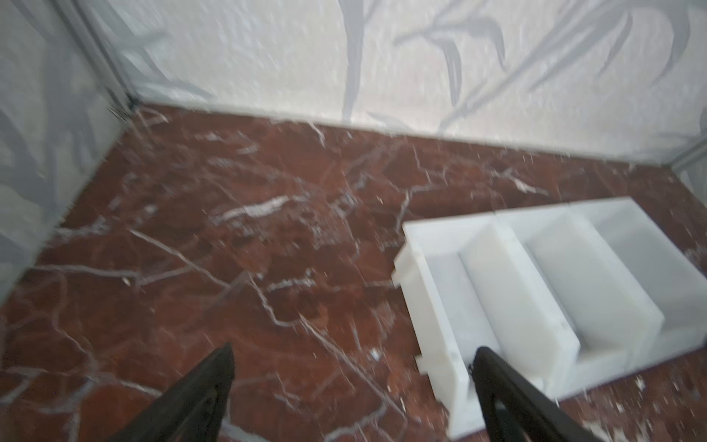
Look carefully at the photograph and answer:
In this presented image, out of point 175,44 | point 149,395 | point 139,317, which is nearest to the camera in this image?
point 149,395

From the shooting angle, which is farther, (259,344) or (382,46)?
(382,46)

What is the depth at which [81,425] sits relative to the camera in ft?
0.683

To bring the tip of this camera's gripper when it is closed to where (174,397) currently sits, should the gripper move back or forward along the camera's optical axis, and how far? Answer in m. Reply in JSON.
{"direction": "back", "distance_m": 0.026}

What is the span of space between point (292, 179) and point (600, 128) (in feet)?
2.206

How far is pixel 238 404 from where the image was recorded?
0.231 meters

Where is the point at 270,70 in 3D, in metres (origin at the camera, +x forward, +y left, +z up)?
(0.425, 0.140, 0.238)

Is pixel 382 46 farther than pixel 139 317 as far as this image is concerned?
Yes

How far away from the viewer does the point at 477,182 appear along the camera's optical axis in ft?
1.456

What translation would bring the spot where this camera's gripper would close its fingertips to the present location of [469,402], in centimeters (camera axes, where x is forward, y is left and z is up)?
(12.7, -10.5, -10.1)

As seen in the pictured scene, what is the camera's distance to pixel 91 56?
36.7 centimetres

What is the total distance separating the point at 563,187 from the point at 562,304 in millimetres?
249

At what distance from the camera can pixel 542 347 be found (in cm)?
24.5

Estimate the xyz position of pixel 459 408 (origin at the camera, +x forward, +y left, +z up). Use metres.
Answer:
(0.210, -0.091, -0.149)

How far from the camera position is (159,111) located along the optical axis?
409 mm

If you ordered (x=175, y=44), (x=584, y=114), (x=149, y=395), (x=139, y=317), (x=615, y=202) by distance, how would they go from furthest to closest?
1. (x=584, y=114)
2. (x=175, y=44)
3. (x=615, y=202)
4. (x=139, y=317)
5. (x=149, y=395)

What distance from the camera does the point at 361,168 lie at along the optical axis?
0.417 m

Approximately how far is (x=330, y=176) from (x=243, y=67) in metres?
0.231

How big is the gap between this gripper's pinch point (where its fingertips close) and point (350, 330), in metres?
0.197

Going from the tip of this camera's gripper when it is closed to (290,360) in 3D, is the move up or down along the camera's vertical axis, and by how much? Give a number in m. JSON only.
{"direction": "down", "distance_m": 0.084}

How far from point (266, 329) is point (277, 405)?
6.6cm

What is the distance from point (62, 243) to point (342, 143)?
0.381 meters

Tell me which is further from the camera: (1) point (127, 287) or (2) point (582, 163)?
(2) point (582, 163)

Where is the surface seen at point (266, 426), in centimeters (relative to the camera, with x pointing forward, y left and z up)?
(22.6, 7.9, -17.6)

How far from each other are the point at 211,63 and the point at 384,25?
0.287 m

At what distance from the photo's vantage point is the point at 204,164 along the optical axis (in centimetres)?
36.8

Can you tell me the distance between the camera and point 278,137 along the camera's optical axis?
1.388ft
